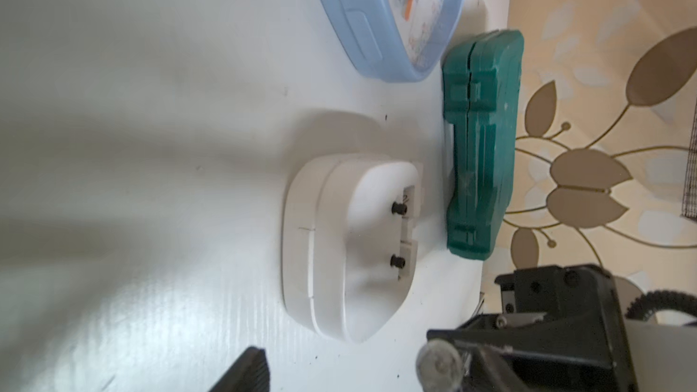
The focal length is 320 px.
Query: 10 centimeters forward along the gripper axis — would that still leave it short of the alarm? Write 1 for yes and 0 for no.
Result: 0
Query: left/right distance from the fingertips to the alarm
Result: Left by 0.9 centimeters.
